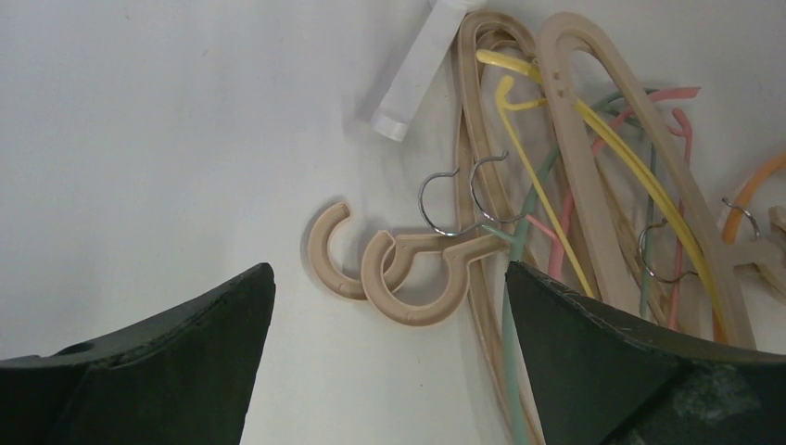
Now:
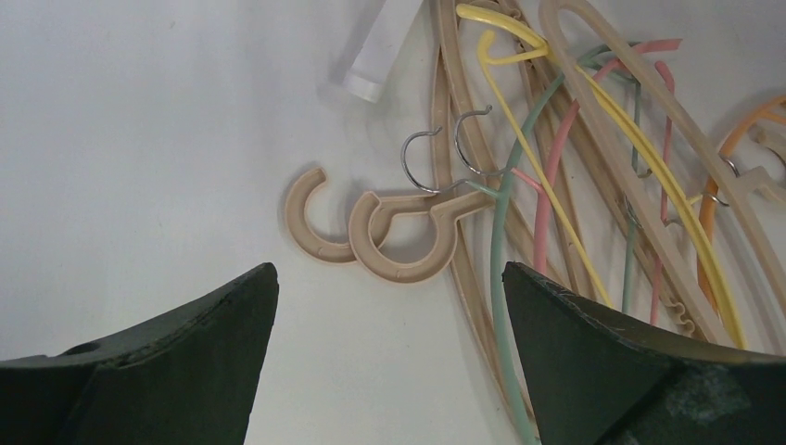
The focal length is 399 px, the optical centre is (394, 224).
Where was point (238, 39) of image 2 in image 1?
[270, 76]
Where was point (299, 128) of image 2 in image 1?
[324, 164]
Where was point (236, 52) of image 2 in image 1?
[268, 88]
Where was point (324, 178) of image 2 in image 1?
[349, 213]
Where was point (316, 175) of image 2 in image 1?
[340, 210]
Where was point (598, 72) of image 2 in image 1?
[615, 118]
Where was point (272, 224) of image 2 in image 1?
[293, 258]
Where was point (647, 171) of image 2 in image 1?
[662, 220]
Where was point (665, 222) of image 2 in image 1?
[681, 274]
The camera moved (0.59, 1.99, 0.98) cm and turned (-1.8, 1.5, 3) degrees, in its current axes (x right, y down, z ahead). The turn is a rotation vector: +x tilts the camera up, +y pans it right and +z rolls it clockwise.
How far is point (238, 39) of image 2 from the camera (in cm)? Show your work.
Match in image 1: (270, 76)
Lens distortion: small
Without the rotation = (270, 76) rotated by (1.8, -1.5, -3) degrees = (249, 67)
Shift in y = 67 - 39 = 28 px
Pixels from centre = 67 - 224 = -157 px
Depth = (focal length * move down - pixels from centre * move ahead) / shift = (399 * 1.99 - (-157) * 0.98) / 28 = (794.01 - (-153.86)) / 28 = 947.87 / 28 = 33.9 cm
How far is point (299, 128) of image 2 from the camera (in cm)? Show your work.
Match in image 1: (324, 164)
Lens distortion: small
Without the rotation = (324, 164) rotated by (1.8, -1.5, -3) degrees = (309, 155)
Shift in y = 155 - 128 = 27 px
Pixels from centre = 155 - 224 = -69 px
Depth = (focal length * move down - pixels from centre * move ahead) / shift = (399 * 1.99 - (-69) * 0.98) / 27 = (794.01 - (-67.62)) / 27 = 861.63 / 27 = 31.9 cm
